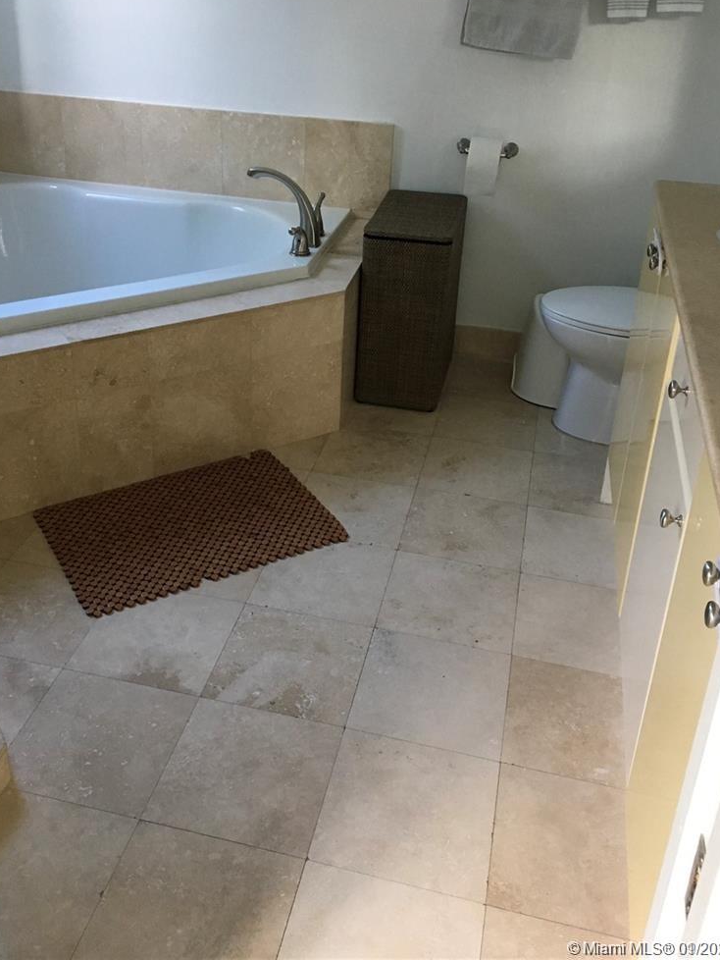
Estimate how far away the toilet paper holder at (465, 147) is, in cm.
320.5
